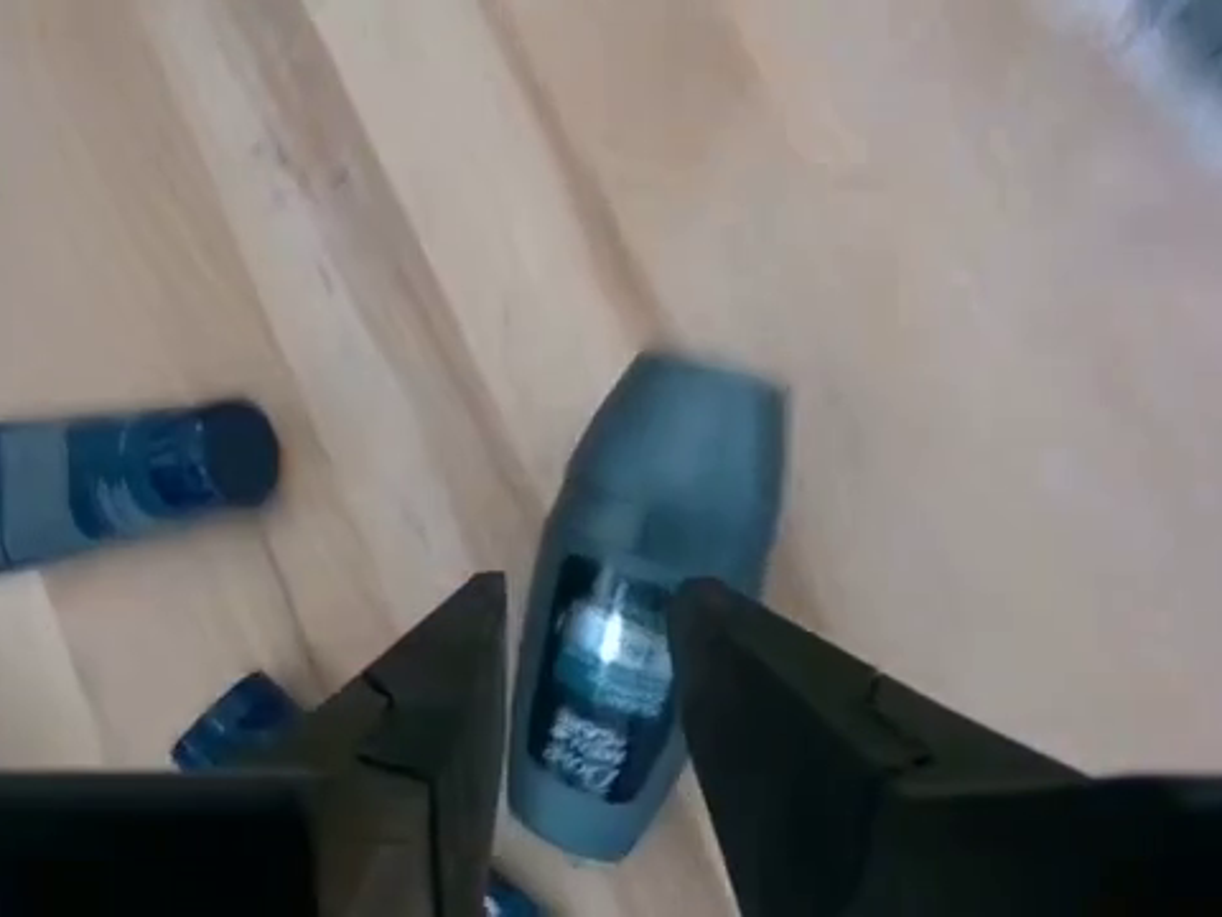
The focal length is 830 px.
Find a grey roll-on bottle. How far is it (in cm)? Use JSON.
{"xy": [663, 520], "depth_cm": 15.9}
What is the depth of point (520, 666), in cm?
17.9
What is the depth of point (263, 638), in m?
0.218
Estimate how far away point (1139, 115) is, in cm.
18.3
